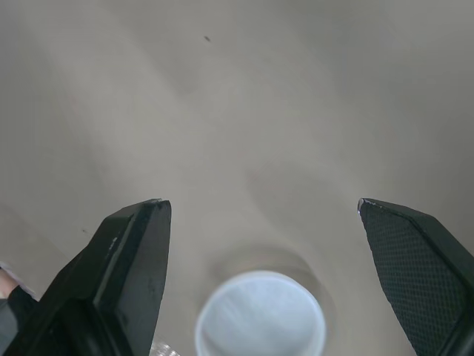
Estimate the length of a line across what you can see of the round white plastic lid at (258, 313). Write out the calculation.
Real size ≈ 6.8 cm
Edges: (200, 313), (323, 313)
Apparent size = 323 - 200 = 123 px
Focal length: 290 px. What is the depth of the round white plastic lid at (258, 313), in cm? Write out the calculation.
Depth = focal length · real size / apparent size = 290 · 6.8 / 123 = 16.0 cm
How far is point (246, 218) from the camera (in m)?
0.155
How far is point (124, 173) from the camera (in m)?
0.155
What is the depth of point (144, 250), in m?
0.071
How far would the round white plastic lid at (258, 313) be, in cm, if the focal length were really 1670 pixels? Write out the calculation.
Depth = focal length · real size / apparent size = 1670 · 6.8 / 123 = 92.3 cm
